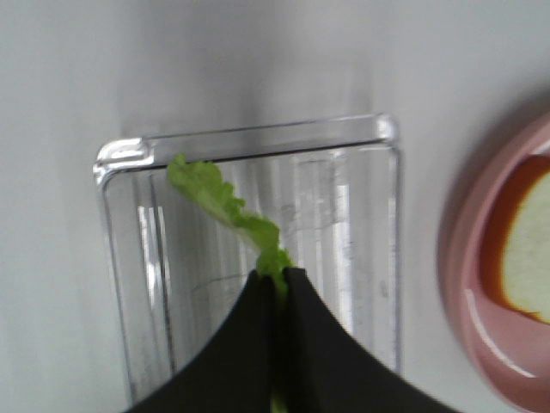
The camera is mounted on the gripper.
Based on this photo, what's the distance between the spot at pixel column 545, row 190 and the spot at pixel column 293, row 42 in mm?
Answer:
169 millimeters
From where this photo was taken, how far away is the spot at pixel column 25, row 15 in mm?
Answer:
195 millimeters
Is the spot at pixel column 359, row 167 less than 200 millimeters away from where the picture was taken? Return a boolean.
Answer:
False
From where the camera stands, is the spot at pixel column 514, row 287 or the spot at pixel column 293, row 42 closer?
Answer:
The spot at pixel column 293, row 42
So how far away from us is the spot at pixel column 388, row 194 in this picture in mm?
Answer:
254 millimeters
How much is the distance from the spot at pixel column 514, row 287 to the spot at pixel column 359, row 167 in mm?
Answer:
120 millimeters
